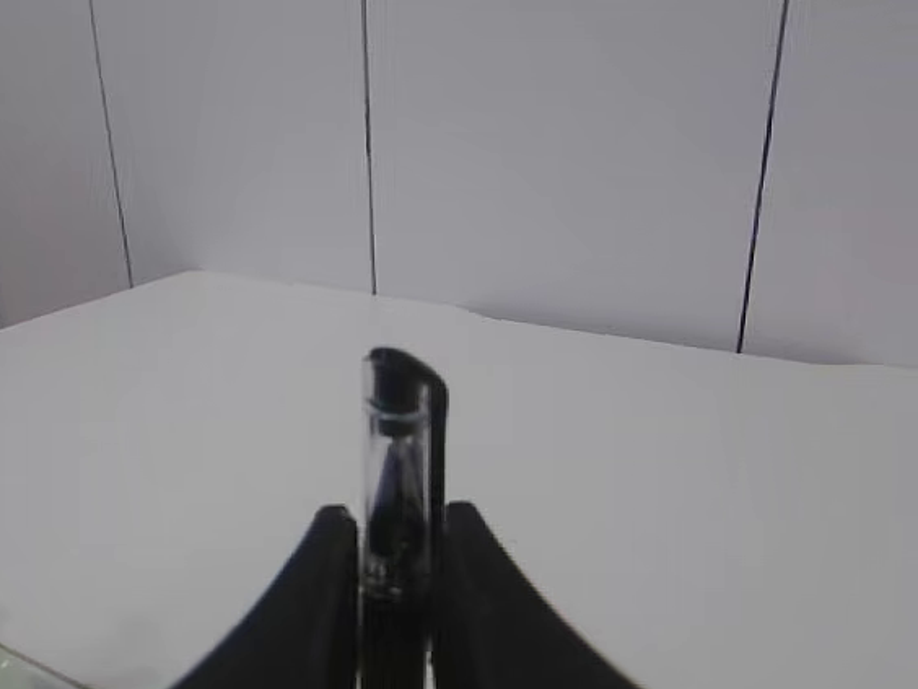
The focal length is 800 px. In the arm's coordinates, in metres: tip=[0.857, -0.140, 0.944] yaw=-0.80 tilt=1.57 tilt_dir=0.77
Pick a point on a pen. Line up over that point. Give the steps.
Pen: pixel (397, 539)
Where the gripper would land: (392, 526)
Gap right in the image ≈ 0.000 m
Gap up in the image ≈ -0.011 m
Image right, in the arm's axes = (cos(yaw), sin(yaw)) = (cos(-0.80), sin(-0.80)) = (0.697, -0.717)
Image up, in the arm's axes = (-sin(yaw), cos(yaw)) = (0.717, 0.697)
Move = gap right · image right + gap up · image up = 0.000 · (0.697, -0.717) + (-0.011) · (0.717, 0.697) = (-0.008, -0.008) m
New position = tip + move = (0.857, -0.140) + (-0.008, -0.008) = (0.849, -0.148) m
Length of the move = √((-0.008)² + (-0.008)²) = 0.011 m
Lined up already (within 0.02 m)? 0.011 < 0.02, so yes
